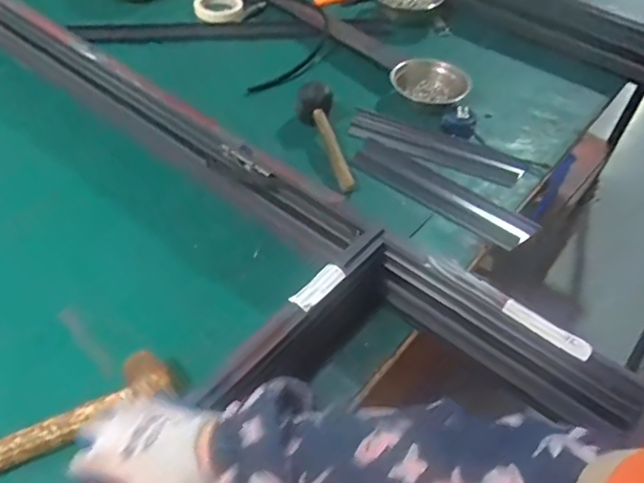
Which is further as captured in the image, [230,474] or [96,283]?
[96,283]

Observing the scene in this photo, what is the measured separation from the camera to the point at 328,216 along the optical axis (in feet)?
2.44

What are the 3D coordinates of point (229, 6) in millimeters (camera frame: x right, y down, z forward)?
(-210, -534, 1288)

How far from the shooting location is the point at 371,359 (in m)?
0.71

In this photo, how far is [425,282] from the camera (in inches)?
27.27

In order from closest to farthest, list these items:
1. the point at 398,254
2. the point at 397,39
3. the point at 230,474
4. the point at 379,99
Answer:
the point at 230,474
the point at 398,254
the point at 379,99
the point at 397,39

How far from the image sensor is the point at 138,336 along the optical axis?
2.307 ft

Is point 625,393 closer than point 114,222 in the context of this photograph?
Yes

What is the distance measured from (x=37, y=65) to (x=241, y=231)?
2.096 feet

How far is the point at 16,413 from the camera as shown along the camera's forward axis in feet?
2.07

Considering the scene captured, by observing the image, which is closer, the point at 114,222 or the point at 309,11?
the point at 114,222

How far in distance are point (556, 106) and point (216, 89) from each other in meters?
0.71

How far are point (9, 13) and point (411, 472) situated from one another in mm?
1125

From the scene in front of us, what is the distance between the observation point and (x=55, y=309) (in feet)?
2.39

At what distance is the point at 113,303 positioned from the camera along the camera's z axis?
2.422 ft

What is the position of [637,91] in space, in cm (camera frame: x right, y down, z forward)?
(63.2, -30.1, 111.9)

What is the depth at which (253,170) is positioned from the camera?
792mm

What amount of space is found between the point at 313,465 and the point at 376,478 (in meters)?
0.05

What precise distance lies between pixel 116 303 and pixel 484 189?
23.40 inches

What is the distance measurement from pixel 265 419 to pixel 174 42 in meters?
1.11

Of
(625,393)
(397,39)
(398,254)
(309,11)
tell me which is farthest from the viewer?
(397,39)

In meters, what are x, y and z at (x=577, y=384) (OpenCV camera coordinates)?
(0.281, 0.157, 0.615)

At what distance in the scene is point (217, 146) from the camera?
0.84 m
